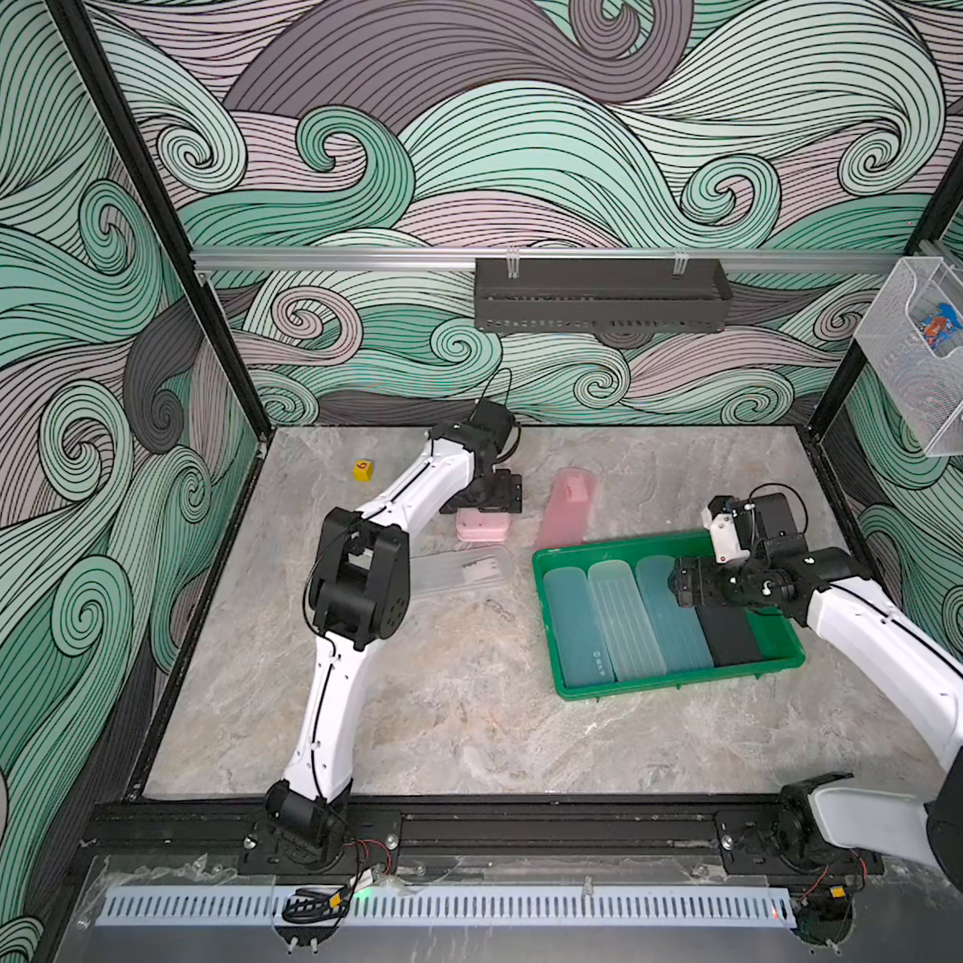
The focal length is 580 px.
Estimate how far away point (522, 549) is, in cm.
104.6
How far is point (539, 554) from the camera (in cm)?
96.6
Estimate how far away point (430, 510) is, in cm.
67.8
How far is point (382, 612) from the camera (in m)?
0.60
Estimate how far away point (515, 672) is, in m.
0.90
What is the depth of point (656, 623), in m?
0.93
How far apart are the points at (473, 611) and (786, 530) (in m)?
0.51
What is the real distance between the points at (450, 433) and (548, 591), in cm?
35.6
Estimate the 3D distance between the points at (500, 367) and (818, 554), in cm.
72.5
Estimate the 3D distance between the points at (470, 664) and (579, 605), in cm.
20.2
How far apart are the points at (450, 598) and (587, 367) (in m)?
0.53
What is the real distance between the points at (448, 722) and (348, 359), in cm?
70.5
